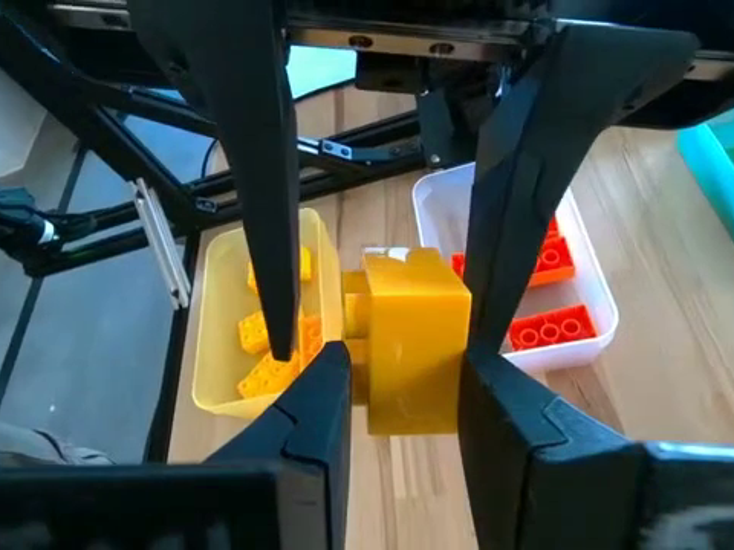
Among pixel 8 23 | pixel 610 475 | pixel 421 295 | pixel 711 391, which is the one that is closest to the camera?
pixel 610 475

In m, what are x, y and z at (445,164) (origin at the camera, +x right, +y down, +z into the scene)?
(0.079, -0.112, 0.506)

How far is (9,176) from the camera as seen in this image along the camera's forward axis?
109.12 inches

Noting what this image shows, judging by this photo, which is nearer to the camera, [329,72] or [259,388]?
[259,388]

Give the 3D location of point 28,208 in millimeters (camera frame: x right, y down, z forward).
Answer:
(-448, -88, 633)

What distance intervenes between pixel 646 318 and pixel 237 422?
36.7 centimetres

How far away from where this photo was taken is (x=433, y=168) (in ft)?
1.697

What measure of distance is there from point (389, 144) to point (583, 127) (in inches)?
19.07

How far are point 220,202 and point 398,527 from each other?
0.422m

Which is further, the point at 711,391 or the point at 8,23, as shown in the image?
the point at 8,23

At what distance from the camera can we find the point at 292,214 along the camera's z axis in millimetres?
109

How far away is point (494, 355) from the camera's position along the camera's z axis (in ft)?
0.313

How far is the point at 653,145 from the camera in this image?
1.545 ft

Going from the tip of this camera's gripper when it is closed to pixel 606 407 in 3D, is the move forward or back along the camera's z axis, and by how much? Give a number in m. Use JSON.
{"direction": "forward", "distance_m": 0.264}

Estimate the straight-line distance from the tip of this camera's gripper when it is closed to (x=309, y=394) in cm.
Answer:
3.5

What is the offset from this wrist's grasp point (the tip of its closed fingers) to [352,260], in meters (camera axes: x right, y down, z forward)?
(-0.022, -0.034, 0.411)

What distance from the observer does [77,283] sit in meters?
1.968

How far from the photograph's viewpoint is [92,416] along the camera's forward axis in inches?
62.35

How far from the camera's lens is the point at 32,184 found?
264.9 cm

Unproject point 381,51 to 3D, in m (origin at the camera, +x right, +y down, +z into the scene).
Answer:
(0.003, -0.051, 0.113)

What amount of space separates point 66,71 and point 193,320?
0.272 metres

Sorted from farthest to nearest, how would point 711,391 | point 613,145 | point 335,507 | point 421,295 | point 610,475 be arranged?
point 613,145, point 711,391, point 421,295, point 335,507, point 610,475

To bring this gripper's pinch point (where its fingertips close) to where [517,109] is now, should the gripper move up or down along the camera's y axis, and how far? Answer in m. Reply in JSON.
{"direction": "up", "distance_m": 0.056}

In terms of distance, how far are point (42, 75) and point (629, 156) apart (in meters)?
0.540

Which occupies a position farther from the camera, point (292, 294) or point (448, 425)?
point (292, 294)

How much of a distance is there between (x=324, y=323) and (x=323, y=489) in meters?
0.375

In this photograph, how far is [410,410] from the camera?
10.1 centimetres
